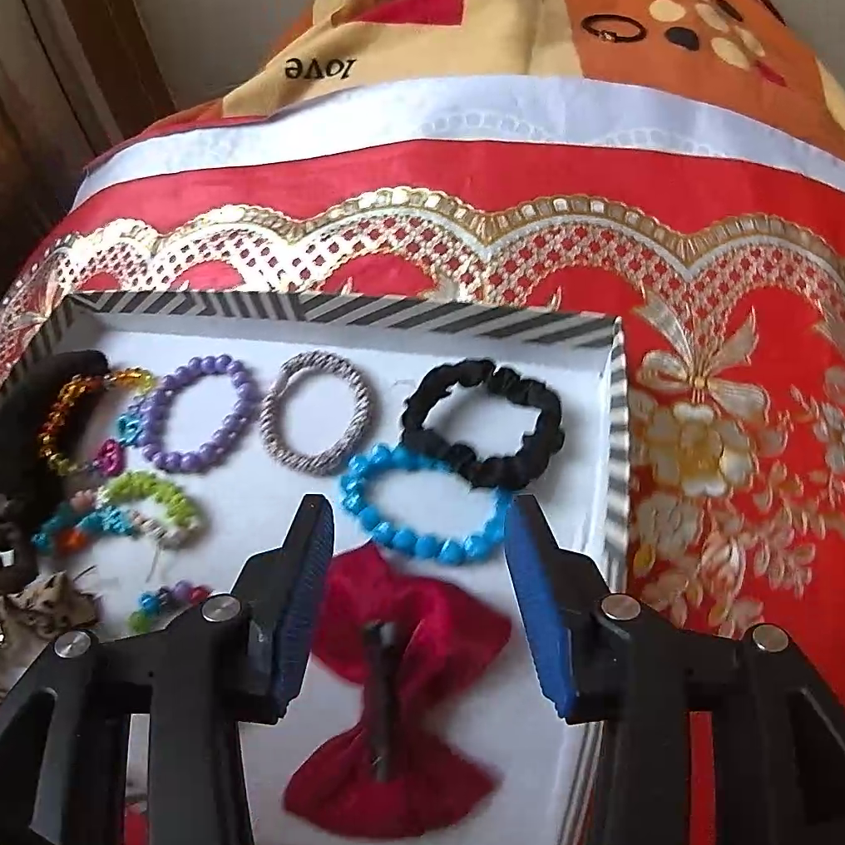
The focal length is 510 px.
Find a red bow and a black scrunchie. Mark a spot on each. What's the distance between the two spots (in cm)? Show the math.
Red bow: pixel (449, 633), depth ≈ 15.1 cm
Black scrunchie: pixel (505, 471), depth ≈ 19.2 cm
Gap across the image ≈ 5.2 cm
Depth gap = 19.2 - 15.1 = 4.1 cm
Distance = √(gap across the image² + depth gap²) = √(5.2² + 4.1²) = 6.6 cm
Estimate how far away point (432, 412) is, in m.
0.226
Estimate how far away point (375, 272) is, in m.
0.262
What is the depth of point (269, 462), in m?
0.224
